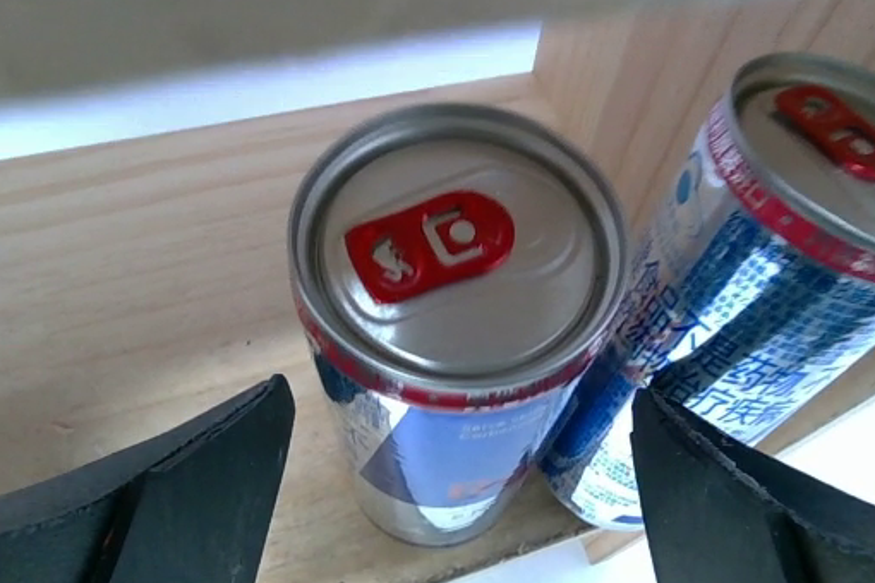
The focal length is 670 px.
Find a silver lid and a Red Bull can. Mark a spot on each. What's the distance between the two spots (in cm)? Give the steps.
Silver lid: at (498, 330), depth ≈ 9.7 cm
Red Bull can: at (457, 307), depth ≈ 9.7 cm
Gap across the image ≈ 0.7 cm
Depth gap = 9.7 − 9.7 = 0.0 cm
Straight-line distance = √(gap across the image² + depth gap²) = √(0.7² + 0.0²) = 0.7 cm
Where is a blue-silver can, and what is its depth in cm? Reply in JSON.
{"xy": [829, 201], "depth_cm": 10.5}
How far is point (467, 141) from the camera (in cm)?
11.2
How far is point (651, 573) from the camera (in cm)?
41.6
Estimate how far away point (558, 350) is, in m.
0.097
